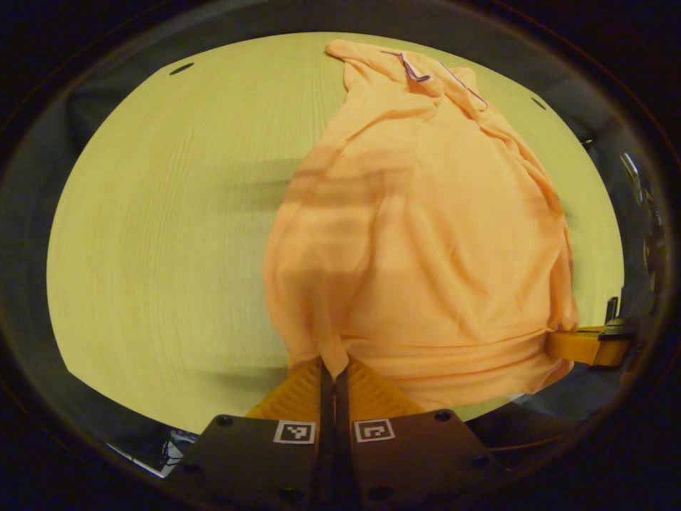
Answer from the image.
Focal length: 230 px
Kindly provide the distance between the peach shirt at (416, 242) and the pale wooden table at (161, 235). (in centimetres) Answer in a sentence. The vector from the peach shirt at (416, 242) to the pale wooden table at (161, 235) has a length of 19.8 centimetres.
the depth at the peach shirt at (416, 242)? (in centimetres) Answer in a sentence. The peach shirt at (416, 242) has a depth from the camera of 14.6 centimetres.
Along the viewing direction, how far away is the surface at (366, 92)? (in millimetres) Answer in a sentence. The range from the camera to the surface at (366, 92) is 174 millimetres.
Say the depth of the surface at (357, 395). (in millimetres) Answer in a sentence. The surface at (357, 395) is at a depth of 91 millimetres.
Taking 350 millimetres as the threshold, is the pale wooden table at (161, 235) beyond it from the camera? No.
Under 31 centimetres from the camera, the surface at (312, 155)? Yes.
